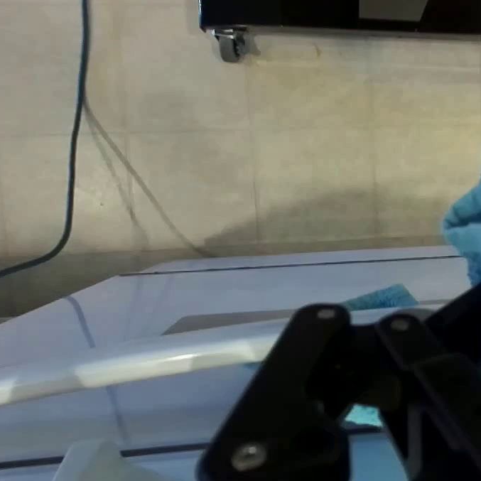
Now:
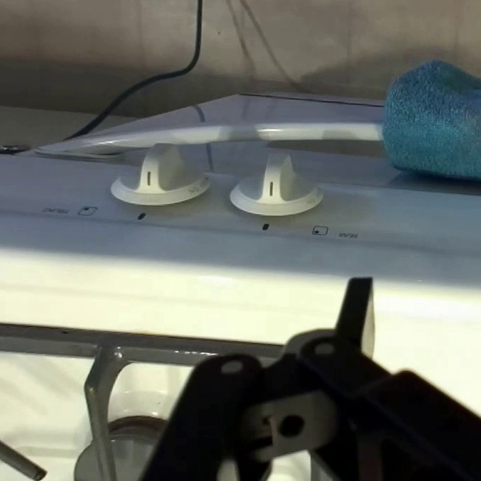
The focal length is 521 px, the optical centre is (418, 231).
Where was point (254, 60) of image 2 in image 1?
[146, 228]
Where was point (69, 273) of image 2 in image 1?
out of view
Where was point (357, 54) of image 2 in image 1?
[266, 206]
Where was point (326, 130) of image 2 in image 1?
[197, 355]
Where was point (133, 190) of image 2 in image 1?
out of view
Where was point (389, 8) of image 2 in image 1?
[297, 155]
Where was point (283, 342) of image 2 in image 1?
out of view
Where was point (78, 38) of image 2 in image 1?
out of view
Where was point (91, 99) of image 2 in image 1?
out of view
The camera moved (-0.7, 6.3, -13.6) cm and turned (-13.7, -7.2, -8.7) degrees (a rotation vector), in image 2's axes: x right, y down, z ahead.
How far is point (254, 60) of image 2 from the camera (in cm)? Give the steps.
Match in image 1: (146, 228)
Lens distortion: small
Without the rotation = (146, 228) rotated by (13.7, 7.2, 8.7) degrees = (229, 69)
Shift in x = 229 - 254 = -25 px
Pixels from centre = 229 - 418 = -189 px
Depth = (focal length * move right - pixels from centre * move ahead) / shift = (521 * (-0.7) - (-189) * (-13.6)) / (-25) = (-364.7 - 2570.4) / (-25) = -2935.1 / (-25) = 117.4 cm
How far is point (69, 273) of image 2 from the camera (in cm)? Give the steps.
Match in image 1: out of view, so can't triangulate
Depth ≈ 28.6 cm
